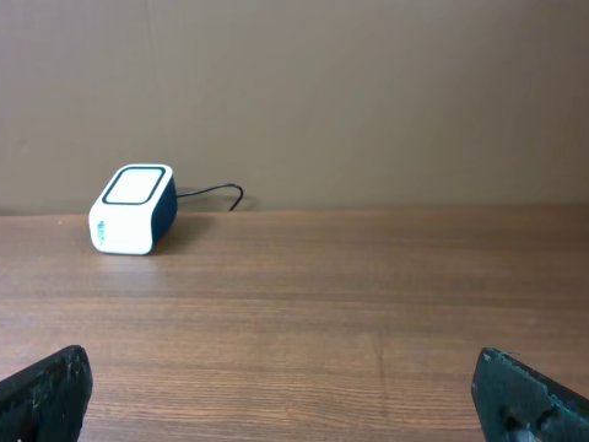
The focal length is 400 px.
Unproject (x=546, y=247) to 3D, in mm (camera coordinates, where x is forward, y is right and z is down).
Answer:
(509, 318, 33)

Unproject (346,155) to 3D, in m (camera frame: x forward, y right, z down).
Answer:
(0.609, 0.079, -0.100)

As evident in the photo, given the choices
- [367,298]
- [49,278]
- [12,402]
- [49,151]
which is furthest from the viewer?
[49,151]

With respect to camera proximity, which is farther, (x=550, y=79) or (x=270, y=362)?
(x=550, y=79)

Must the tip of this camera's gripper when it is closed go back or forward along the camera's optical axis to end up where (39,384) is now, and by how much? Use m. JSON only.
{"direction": "back", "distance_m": 0.021}

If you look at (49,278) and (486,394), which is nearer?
(486,394)

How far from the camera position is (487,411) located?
0.296 feet

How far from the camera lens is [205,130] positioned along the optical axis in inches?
23.66

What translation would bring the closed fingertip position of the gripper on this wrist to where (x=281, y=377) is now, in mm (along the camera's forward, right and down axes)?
(235, -8, 95)

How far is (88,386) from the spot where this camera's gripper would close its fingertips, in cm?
4.7

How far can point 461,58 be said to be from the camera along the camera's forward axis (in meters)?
0.544

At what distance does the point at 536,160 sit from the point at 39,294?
696 mm

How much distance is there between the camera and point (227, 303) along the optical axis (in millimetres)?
422

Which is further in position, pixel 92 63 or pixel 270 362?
pixel 92 63

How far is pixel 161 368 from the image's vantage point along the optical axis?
341 millimetres

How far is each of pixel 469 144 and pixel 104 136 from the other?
556mm

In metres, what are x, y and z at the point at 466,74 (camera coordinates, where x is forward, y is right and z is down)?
(0.553, 0.237, -0.202)

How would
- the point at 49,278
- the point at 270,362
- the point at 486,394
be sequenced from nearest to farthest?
the point at 486,394, the point at 270,362, the point at 49,278

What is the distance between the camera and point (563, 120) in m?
0.575

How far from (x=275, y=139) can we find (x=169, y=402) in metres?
0.402

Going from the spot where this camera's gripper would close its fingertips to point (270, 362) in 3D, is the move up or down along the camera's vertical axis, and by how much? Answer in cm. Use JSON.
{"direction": "down", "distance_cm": 8.9}

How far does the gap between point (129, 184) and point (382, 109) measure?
14.70 inches

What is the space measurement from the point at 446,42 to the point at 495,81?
0.090 meters

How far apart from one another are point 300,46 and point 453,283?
1.195ft

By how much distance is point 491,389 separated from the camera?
0.088 meters

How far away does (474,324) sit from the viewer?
1.253ft

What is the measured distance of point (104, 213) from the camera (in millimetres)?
503
